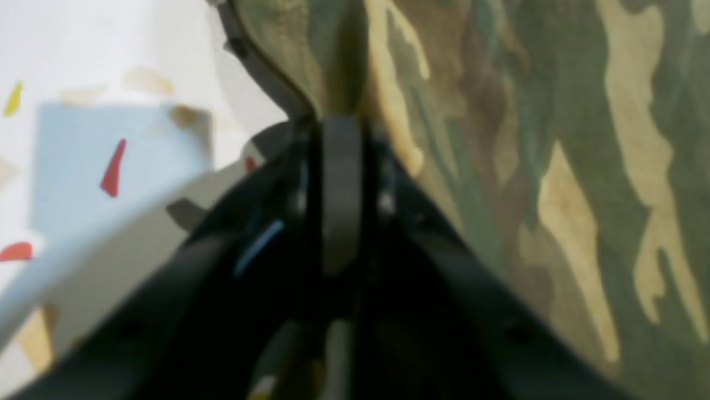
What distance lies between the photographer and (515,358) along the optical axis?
6.3cm

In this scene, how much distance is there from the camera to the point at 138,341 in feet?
0.201

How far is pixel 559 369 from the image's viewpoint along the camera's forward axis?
0.063 meters

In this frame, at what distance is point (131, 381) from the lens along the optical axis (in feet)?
0.181

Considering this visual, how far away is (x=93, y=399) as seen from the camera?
52 millimetres
